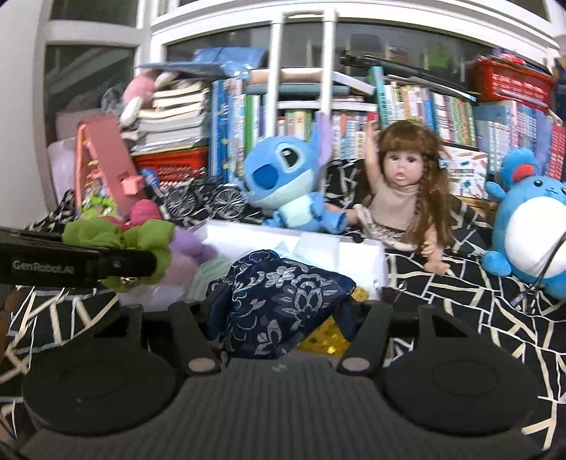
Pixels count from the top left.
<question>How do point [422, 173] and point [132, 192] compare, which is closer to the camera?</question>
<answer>Point [422, 173].</answer>
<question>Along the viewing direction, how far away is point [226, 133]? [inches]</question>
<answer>21.2 inches.</answer>
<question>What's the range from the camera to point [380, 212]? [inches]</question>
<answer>16.8 inches.</answer>
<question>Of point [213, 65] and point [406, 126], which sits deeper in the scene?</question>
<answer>Point [213, 65].</answer>
